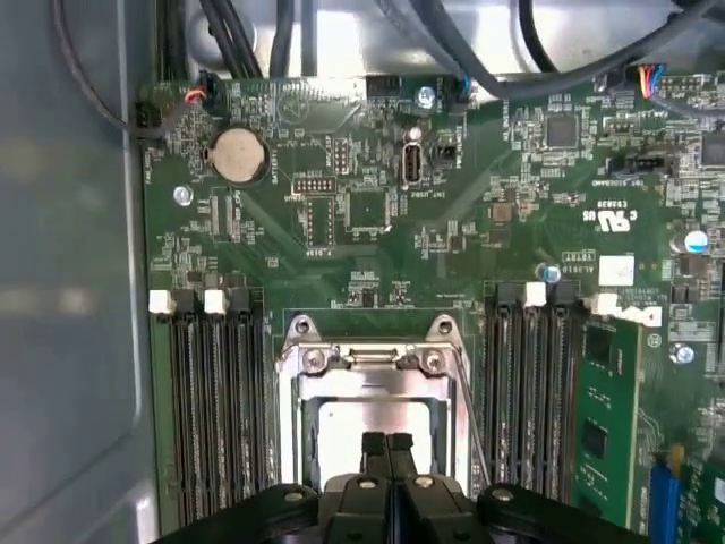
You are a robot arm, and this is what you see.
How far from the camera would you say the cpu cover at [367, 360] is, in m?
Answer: Somewhere near 0.173 m.
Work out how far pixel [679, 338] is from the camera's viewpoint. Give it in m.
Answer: Depth: 0.174 m.
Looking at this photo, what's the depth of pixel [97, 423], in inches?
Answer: The depth is 6.0 in.
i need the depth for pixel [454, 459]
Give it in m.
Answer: About 0.179 m.
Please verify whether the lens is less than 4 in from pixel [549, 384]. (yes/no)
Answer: No
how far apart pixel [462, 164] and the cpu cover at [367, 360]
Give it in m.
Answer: My estimate is 0.083 m.
